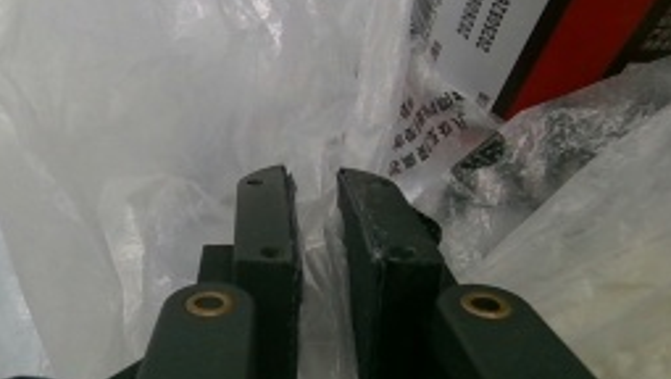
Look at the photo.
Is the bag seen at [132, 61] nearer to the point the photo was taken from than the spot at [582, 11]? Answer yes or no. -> no
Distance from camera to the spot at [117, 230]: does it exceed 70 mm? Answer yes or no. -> yes
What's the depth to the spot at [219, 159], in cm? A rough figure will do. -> 13 cm
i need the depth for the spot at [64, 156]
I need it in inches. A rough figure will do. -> 5 in
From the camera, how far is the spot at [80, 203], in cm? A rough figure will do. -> 12 cm
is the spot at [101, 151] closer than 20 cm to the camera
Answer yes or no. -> yes
